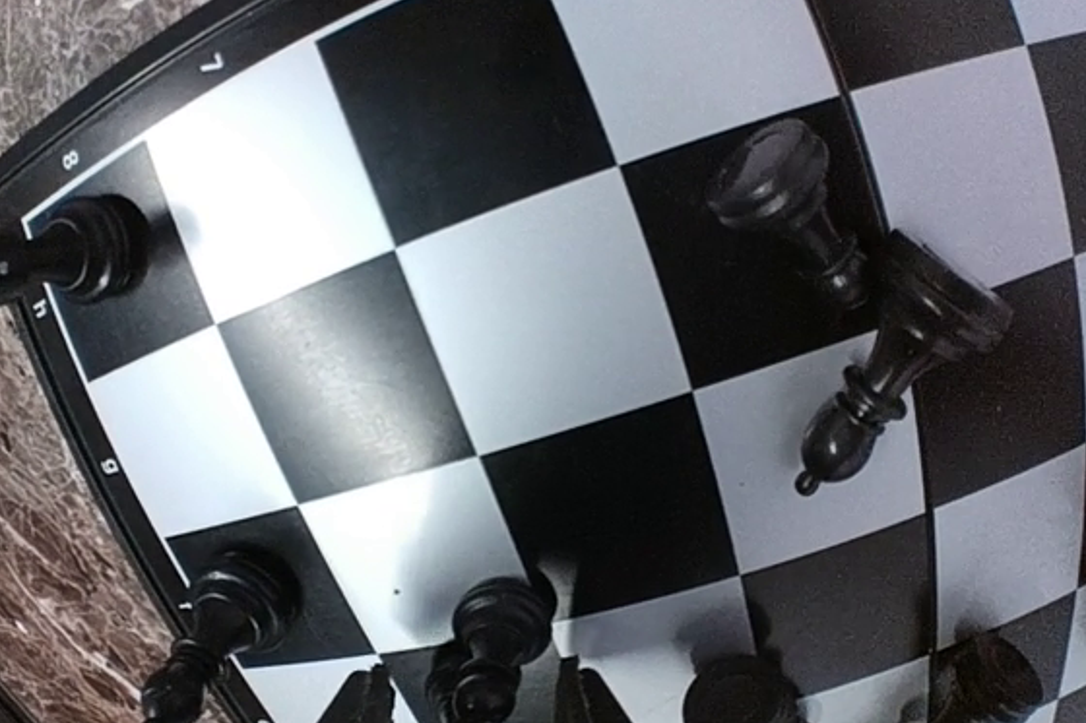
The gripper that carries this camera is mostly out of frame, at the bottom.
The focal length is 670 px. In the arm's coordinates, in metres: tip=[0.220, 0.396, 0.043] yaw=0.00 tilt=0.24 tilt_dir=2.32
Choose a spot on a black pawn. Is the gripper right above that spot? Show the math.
Black pawn: pixel (245, 601)
Going straight down, the gripper lands at: (473, 699)
Error right in the image ≈ -0.039 m
Error up in the image ≈ 0.010 m
Image right, in the arm's axes = (cos(yaw), sin(yaw)) = (cos(0.00), sin(0.00)) = (1.000, 0.000)
Image up, in the arm's axes = (-sin(yaw), cos(yaw)) = (0.000, 1.000)
Move = error right · image right + error up · image up = -0.039 · (1.000, 0.000) + 0.010 · (0.000, 1.000) = (-0.039, 0.010) m
Goal = tip + move = (0.220, 0.396) + (-0.039, 0.010) = (0.181, 0.406) m
Distance to move = √((-0.039)² + 0.010²) = 0.040 m
Lined up (within 0.02 m)? 0.040 ≥ 0.02, so no
